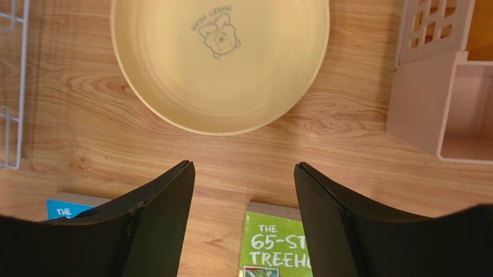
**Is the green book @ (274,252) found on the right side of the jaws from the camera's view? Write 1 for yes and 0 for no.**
1

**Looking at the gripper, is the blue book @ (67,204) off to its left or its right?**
left

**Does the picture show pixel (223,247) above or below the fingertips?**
below

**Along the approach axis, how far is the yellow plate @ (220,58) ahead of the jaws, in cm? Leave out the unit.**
14.8

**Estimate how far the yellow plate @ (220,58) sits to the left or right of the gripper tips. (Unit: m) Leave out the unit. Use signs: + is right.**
-0.024

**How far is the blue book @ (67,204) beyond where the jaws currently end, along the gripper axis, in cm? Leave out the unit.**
4.4

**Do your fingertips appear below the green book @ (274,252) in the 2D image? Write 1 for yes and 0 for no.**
0

